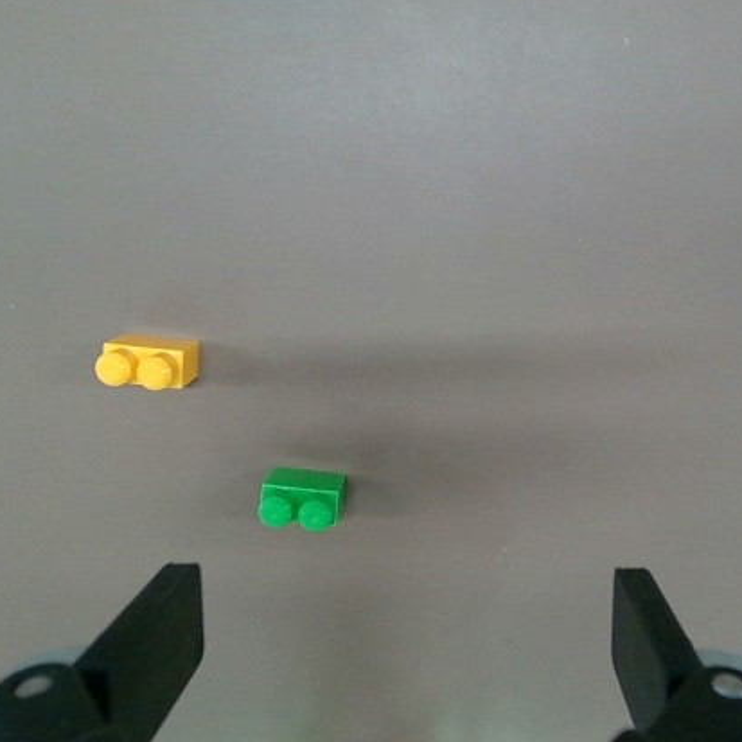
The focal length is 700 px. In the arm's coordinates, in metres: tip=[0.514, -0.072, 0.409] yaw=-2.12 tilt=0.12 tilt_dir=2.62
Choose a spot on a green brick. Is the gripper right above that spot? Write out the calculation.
Green brick: at (308, 498)
Where the gripper would land: (439, 288)
Offset right in the image: about -0.110 m
Offset up in the image: about -0.163 m
Image right, in the arm's axes = (cos(yaw), sin(yaw)) = (cos(-2.12), sin(-2.12)) = (-0.522, -0.853)
Image up, in the arm's axes = (-sin(yaw), cos(yaw)) = (0.853, -0.522)
Move = offset right * image right + offset up * image up = -0.110 * (-0.522, -0.853) + (-0.163) * (0.853, -0.522) = (-0.082, 0.179) m
Goal = tip + move = (0.514, -0.072) + (-0.082, 0.179) = (0.432, 0.107) m
Length of the move = sqrt((-0.082)^2 + 0.179^2) = 0.197 m
Lined up (within 0.02 m)? 0.197 >= 0.02, so no
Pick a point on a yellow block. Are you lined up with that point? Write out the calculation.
Yellow block: at (155, 363)
Where the gripper would land: (439, 288)
Offset right in the image: about -0.219 m
Offset up in the image: about -0.045 m
Image right, in the arm's axes = (cos(yaw), sin(yaw)) = (cos(-2.12), sin(-2.12)) = (-0.522, -0.853)
Image up, in the arm's axes = (-sin(yaw), cos(yaw)) = (0.853, -0.522)
Move = offset right * image right + offset up * image up = -0.219 * (-0.522, -0.853) + (-0.045) * (0.853, -0.522) = (0.076, 0.210) m
Goal = tip + move = (0.514, -0.072) + (0.076, 0.210) = (0.590, 0.138) m
Length of the move = sqrt(0.076^2 + 0.210^2) = 0.223 m
Lined up (within 0.02 m)? 0.223 >= 0.02, so no
